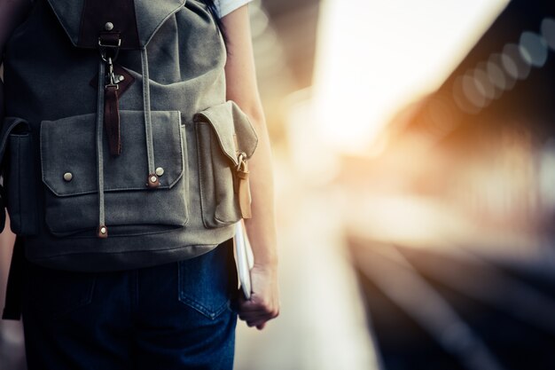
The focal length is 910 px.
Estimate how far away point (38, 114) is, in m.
1.250
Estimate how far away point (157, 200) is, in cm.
123.3
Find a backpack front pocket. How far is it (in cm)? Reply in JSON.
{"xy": [117, 175], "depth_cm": 123.0}
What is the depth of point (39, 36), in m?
1.262
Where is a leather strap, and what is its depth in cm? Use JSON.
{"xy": [113, 119], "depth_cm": 122.3}
